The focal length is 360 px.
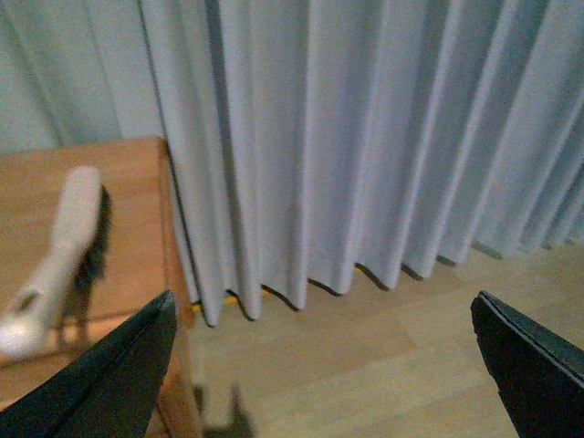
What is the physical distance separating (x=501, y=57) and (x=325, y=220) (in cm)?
50.5

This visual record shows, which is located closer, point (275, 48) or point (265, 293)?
point (275, 48)

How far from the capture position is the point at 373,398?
2.650 feet

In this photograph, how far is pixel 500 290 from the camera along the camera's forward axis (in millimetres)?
1073

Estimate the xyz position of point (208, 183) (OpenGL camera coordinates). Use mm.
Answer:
(-170, 80, -739)

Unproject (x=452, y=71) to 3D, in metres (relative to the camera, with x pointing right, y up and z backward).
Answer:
(0.317, 0.302, -0.717)

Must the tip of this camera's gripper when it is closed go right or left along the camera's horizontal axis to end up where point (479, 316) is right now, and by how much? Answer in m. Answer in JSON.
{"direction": "right", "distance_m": 0.043}

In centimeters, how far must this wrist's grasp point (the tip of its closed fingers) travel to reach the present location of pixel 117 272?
31.9

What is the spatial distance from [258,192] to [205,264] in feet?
0.673

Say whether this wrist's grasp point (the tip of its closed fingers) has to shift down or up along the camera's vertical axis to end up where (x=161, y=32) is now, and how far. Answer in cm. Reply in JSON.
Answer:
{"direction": "up", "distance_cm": 29.9}

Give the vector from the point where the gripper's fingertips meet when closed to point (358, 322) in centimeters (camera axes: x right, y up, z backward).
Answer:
(16.8, -24.3, -87.3)

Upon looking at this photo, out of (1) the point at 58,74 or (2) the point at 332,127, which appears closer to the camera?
(1) the point at 58,74

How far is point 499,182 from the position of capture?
99.8 centimetres

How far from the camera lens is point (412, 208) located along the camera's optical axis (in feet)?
2.894

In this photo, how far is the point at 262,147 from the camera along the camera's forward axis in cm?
72.4

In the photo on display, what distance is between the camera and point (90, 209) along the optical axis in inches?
13.59

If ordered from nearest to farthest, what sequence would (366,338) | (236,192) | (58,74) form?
(58,74) → (236,192) → (366,338)

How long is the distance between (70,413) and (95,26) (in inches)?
24.18

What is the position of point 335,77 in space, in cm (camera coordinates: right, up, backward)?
(7.9, 26.9, -66.6)

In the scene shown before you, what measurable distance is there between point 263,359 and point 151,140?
1.867 ft

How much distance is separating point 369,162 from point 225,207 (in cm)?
32.6

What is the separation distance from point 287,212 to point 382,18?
0.426 metres

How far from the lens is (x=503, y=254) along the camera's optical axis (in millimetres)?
1173

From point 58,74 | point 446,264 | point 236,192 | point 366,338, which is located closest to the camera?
point 58,74

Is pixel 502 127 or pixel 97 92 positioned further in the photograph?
pixel 502 127

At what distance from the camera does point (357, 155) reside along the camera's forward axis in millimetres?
761

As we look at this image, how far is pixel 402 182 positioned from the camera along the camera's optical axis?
2.816 feet
